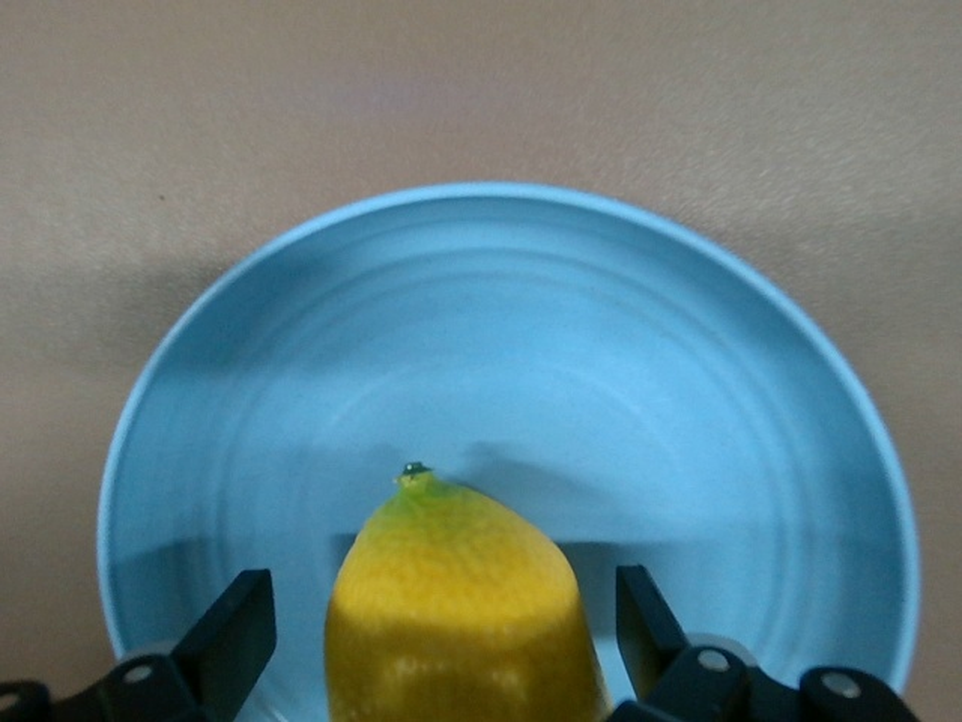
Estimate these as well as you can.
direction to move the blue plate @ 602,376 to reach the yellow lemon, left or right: left
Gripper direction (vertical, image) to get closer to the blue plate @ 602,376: up.
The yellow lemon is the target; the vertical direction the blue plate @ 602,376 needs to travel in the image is down.
